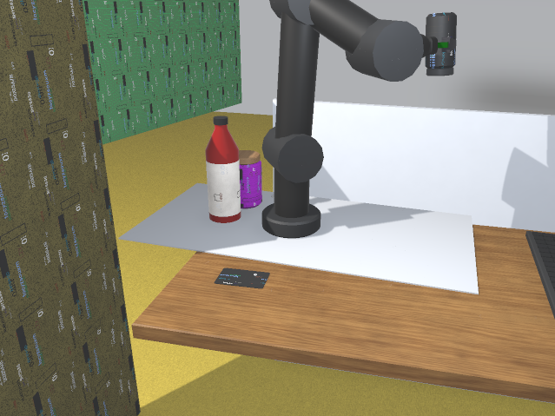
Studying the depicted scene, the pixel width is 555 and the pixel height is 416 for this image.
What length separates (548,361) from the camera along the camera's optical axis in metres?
0.653

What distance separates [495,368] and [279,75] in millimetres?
615

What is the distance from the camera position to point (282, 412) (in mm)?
1559

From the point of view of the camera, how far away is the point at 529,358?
66.0 centimetres

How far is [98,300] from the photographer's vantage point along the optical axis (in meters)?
1.295

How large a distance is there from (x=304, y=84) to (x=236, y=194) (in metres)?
0.287

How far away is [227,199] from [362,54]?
1.382 feet

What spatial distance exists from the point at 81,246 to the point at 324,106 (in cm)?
73.4

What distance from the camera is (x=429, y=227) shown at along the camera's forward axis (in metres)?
1.049

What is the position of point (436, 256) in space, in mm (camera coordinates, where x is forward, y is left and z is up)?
(926, -304, -93)

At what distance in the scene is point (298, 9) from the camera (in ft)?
2.758

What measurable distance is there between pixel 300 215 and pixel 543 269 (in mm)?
466

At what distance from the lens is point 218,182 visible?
3.405 ft

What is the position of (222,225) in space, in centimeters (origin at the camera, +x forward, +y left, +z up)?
(106.2, 11.6, -3.7)

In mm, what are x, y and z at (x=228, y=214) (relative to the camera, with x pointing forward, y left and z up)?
(1067, 104, -13)

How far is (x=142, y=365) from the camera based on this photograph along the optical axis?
5.833ft

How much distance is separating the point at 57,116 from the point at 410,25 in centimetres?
75.1

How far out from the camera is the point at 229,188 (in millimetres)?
1046
